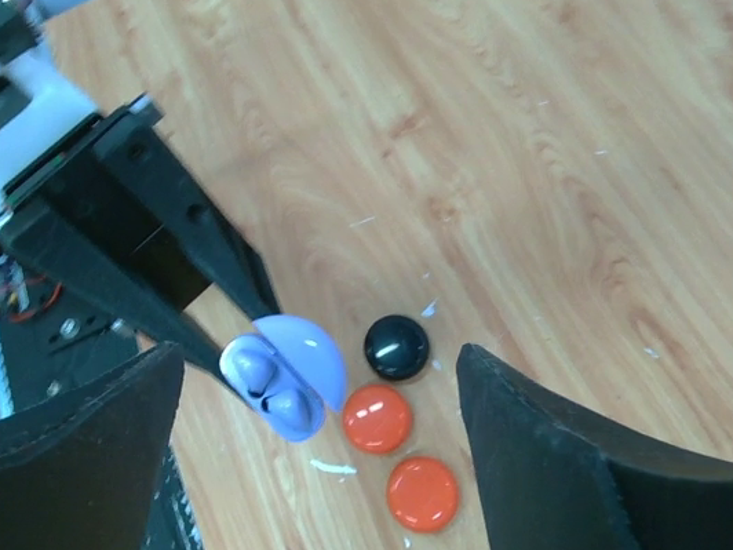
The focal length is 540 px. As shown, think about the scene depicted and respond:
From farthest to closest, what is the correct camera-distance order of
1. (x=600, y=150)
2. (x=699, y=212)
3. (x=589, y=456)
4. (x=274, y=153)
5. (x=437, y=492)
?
(x=274, y=153)
(x=600, y=150)
(x=699, y=212)
(x=437, y=492)
(x=589, y=456)

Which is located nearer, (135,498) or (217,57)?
(135,498)

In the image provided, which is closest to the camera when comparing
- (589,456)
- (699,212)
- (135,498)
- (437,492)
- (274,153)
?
(589,456)

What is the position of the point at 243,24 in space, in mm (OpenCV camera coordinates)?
(-124, -252, 537)

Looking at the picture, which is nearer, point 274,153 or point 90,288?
point 90,288

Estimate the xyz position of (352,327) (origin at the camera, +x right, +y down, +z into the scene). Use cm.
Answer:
(-1.2, 4.1, 41.9)

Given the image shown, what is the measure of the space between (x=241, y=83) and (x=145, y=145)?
0.34 meters

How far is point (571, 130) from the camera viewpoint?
1.491 feet

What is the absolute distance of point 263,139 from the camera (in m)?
0.49

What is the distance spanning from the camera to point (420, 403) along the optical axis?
0.39m

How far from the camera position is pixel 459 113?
472 mm

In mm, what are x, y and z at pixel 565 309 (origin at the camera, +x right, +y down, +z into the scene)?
(148, 26, 405)

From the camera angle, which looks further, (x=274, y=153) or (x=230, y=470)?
(x=274, y=153)

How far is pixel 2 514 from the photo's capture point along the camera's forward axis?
0.07 meters

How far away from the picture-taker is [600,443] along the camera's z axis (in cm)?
8.2

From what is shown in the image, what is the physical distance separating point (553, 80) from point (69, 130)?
1.321 ft

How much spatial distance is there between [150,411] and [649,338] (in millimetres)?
369

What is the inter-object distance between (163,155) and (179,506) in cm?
29.3

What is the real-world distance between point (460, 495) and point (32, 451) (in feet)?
1.12

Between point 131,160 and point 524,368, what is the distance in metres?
0.30

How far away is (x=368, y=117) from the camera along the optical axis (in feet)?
1.58

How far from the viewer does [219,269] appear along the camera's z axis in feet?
0.71

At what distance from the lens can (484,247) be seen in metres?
0.43
